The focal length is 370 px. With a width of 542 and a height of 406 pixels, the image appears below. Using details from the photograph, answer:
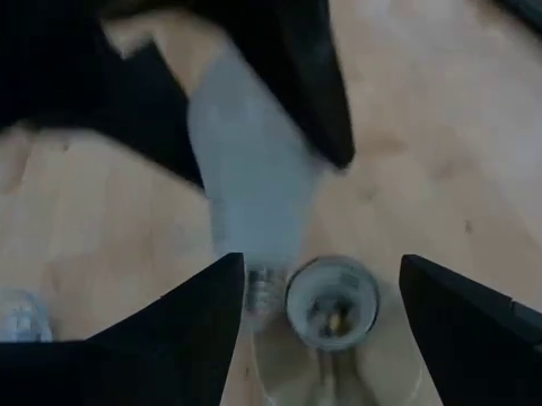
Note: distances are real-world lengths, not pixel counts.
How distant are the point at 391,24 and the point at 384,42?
0.115ft

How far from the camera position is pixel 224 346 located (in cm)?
8.3

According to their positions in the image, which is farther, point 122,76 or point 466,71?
point 466,71

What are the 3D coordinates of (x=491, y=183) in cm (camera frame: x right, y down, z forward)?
(16.3, -1.5, 26.4)

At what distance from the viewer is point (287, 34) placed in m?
0.092

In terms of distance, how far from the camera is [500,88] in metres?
0.320

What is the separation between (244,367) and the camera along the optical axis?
21.9 centimetres

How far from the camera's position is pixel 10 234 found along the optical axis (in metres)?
0.317

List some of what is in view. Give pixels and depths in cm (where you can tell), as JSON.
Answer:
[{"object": "socket", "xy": [330, 298]}, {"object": "bulb", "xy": [250, 169], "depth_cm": 11.6}]

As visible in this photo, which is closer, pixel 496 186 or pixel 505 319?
pixel 505 319

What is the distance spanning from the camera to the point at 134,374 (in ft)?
0.153

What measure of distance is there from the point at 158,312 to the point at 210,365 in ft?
0.054

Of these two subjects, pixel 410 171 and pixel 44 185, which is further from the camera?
pixel 44 185

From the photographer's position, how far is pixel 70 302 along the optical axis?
10.52 inches

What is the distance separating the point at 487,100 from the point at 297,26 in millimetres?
290

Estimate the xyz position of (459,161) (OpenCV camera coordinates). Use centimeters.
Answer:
(14.7, -3.2, 28.1)

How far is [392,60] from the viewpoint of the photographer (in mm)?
368

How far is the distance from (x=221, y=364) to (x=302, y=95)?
72 millimetres
